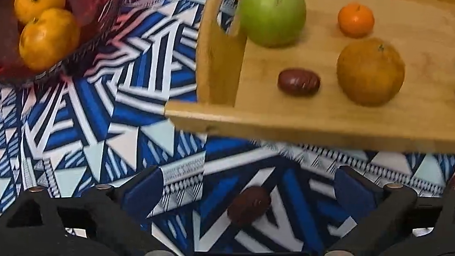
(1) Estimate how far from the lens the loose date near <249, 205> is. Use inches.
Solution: The camera is separated from the loose date near <249, 205> by 6.7 in.
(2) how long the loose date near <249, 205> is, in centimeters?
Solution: Measured along its longest side, the loose date near <249, 205> is about 2.9 cm.
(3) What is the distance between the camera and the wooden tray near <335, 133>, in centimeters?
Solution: The wooden tray near <335, 133> is at a depth of 19.2 cm.
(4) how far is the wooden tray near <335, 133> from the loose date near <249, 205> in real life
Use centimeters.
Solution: Taking depth into account, the loose date near <249, 205> and the wooden tray near <335, 133> are 7.1 cm apart.
